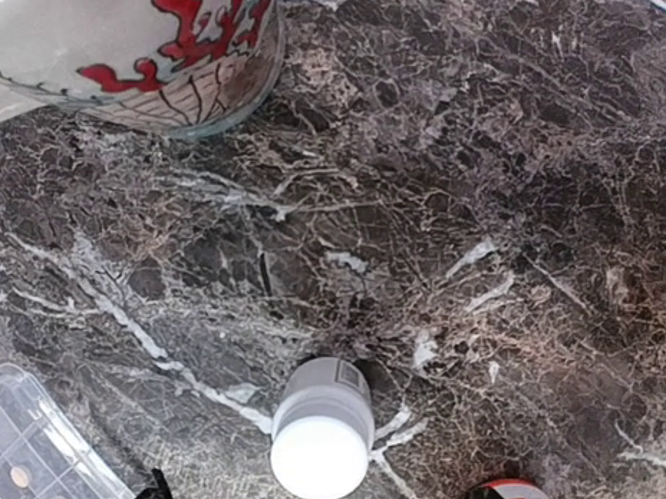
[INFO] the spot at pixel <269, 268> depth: 189 mm
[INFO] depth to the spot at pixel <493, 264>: 187 mm
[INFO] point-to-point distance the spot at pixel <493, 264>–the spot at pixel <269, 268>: 88 mm
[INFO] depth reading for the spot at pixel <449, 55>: 184 mm
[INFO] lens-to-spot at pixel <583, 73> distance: 184 mm
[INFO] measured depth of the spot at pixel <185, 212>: 189 mm
